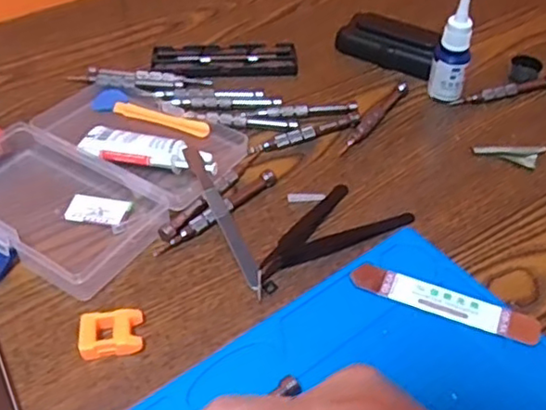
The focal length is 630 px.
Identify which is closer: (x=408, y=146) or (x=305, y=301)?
(x=305, y=301)

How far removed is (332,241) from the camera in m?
0.427

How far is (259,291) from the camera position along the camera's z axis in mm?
396

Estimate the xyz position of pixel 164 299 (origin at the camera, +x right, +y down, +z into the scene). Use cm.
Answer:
(-6.7, 5.9, 39.5)

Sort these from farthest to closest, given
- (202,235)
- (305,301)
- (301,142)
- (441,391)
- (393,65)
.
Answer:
(393,65), (301,142), (202,235), (305,301), (441,391)

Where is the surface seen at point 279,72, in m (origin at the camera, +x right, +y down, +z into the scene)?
(0.006, -0.118, 0.562)

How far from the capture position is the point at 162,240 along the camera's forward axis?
424mm

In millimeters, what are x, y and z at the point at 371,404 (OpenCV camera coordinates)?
(31, 63, 195)

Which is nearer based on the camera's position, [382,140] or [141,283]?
[141,283]

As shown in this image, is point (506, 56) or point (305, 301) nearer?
point (305, 301)

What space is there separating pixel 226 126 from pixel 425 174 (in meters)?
0.160

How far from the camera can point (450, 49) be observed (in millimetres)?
506

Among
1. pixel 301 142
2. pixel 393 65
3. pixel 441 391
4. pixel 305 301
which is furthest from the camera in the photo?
pixel 393 65

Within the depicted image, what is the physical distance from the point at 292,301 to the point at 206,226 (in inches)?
3.26

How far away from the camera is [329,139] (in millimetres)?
495

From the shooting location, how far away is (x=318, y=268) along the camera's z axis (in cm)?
41.1

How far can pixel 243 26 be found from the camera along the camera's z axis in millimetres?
633

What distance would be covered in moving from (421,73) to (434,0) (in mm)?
144

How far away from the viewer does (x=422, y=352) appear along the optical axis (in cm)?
36.0

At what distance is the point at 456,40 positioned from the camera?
50.0 centimetres

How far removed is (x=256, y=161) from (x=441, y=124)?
0.523 feet

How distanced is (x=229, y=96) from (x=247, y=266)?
178mm

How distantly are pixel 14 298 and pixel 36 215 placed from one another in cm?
6.9
